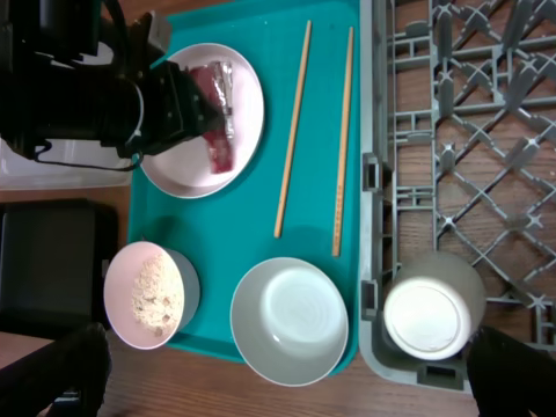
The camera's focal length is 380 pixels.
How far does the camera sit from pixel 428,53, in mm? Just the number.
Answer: 354
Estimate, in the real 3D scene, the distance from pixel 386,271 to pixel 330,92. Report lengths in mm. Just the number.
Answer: 195
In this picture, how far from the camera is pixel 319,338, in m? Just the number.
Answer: 0.381
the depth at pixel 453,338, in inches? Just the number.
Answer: 9.4
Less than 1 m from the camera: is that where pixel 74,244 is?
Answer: yes
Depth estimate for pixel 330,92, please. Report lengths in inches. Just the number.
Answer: 15.7
